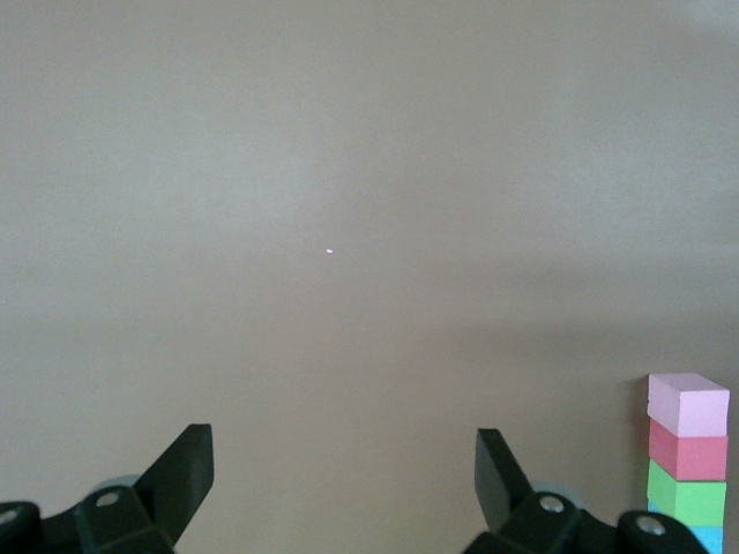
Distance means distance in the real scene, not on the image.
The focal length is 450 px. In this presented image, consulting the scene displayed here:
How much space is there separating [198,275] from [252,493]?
325mm

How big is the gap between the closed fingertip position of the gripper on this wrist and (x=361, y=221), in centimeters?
44.4

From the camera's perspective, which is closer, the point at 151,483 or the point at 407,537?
the point at 151,483

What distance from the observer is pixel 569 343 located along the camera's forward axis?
600 mm

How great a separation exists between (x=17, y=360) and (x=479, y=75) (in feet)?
2.425

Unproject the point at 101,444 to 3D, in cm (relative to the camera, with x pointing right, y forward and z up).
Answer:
(-39.4, 64.2, -23.6)

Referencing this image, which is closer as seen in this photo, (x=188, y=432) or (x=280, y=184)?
(x=188, y=432)

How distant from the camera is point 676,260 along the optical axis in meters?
0.580

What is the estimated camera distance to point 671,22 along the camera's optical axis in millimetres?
540

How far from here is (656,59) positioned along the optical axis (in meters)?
0.546

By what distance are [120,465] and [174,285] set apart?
0.930ft

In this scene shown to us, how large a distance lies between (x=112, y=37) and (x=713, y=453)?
915 mm

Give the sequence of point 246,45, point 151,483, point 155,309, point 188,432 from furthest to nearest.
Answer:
point 155,309
point 246,45
point 188,432
point 151,483

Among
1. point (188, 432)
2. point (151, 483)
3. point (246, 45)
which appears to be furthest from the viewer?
point (246, 45)

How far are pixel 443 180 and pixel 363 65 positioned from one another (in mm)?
176

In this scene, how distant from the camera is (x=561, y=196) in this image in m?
0.573

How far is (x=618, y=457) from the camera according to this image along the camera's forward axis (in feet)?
2.039

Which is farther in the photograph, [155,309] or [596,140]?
[155,309]

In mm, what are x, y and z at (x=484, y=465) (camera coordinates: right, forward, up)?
(35, 141, -58)

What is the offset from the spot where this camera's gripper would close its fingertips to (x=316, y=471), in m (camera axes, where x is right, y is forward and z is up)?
(-0.070, 0.473, -0.209)

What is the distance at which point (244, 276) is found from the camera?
1.970 ft

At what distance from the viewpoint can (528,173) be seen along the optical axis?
0.570 metres

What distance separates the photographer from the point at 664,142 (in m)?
0.559

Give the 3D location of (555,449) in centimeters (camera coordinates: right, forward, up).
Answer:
(25.6, 62.2, -23.4)

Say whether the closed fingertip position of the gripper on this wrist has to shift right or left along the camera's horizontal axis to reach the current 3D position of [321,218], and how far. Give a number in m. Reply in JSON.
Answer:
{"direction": "left", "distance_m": 0.057}

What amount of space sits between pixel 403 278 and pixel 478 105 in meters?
0.239

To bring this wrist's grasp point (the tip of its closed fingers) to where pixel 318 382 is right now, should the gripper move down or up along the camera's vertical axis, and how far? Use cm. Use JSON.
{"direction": "down", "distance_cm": 7.7}
